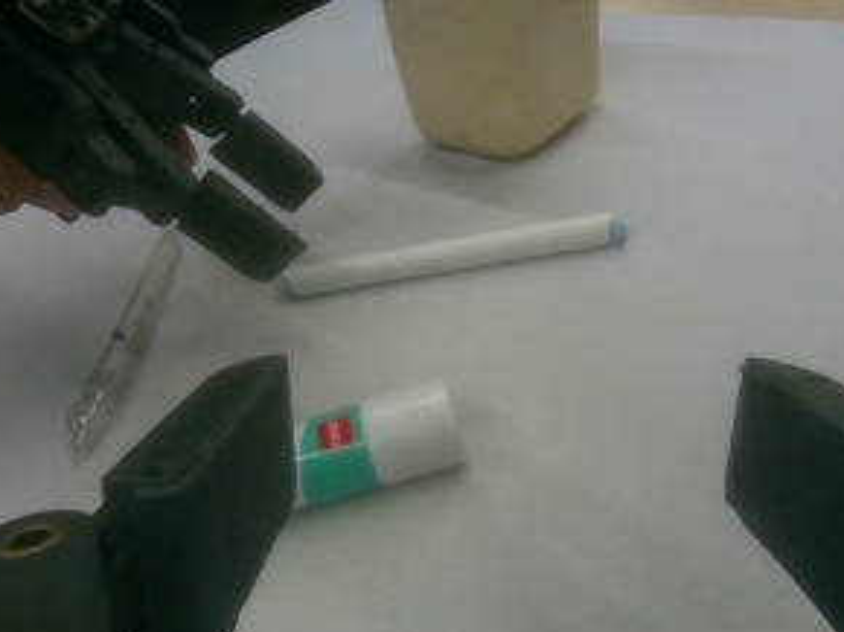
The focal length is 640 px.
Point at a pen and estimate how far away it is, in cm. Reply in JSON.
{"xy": [126, 348], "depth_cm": 26.1}
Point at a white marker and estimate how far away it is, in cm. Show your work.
Pixel: (592, 231)
Opposite edges: (280, 283), (628, 226)
Span in pixels = √((628 - 280)² + (283 - 226)²) = 353 px
True span ≈ 14.6 cm
Distance from the camera = focal length × true span / span in pixels = 640 × 14.6 / 353 = 26.5 cm
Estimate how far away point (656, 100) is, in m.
0.337
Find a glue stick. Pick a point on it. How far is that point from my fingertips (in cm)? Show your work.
Where the fingertips would meet: pixel (503, 386), depth ≈ 11.2 cm
Glue stick: pixel (382, 441), depth ≈ 17.8 cm
Forward = object depth - fingertip depth = 17.8 - 11.2 = 6.6 cm
Right of the fingertips ≈ -2.9 cm
Down from the fingertips ≈ 1.9 cm
Straight-line distance = √(forward² + right² + down²) = √(6.6² + (-2.9)² + 1.9²) = 7.5 cm
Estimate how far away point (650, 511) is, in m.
0.170
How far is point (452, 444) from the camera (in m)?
0.182
